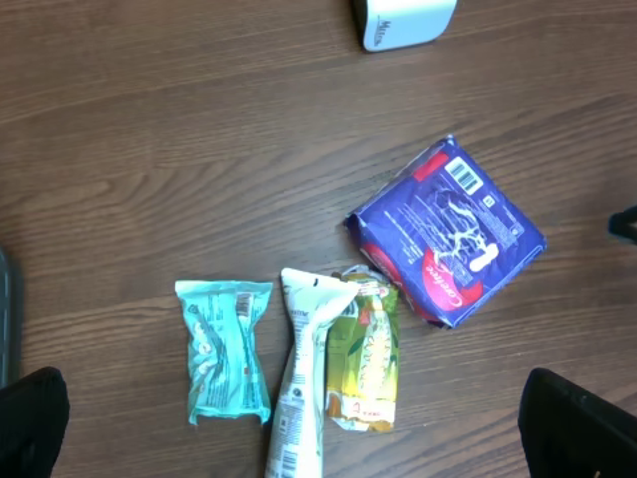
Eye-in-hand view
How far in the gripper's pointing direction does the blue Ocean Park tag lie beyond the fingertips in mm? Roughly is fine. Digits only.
not in the image
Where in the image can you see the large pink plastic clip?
not in this picture
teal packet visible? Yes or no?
yes
